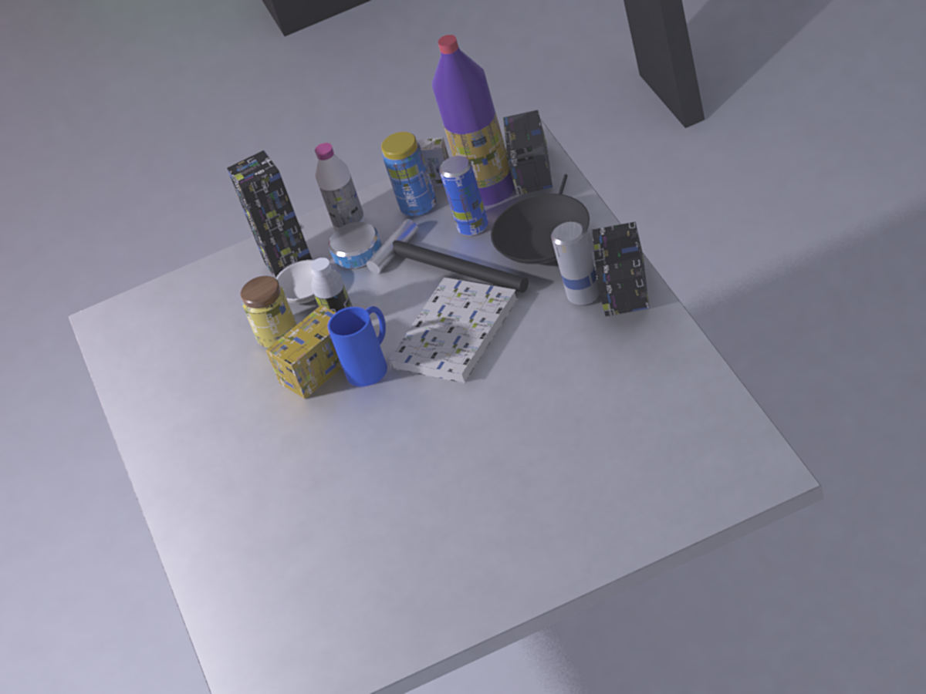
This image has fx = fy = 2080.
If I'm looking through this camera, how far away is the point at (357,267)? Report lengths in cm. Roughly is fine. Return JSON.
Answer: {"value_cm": 344}
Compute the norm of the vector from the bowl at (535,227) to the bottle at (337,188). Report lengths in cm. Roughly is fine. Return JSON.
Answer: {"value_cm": 33}
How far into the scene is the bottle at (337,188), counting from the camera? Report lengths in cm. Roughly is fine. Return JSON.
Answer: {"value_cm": 344}
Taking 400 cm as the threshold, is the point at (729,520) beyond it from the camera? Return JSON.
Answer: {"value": false}
